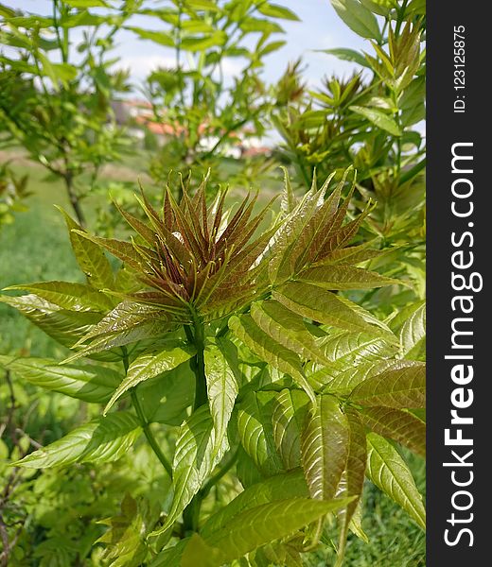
What does the green leaf at (352, 474) measure lengthwise? A rough figure will do.
Answer: Probably 83 millimeters.
What's the depth to the green leaf at (352, 474)? A rough figure will do.
Answer: It's roughly 474 millimeters from the lens.
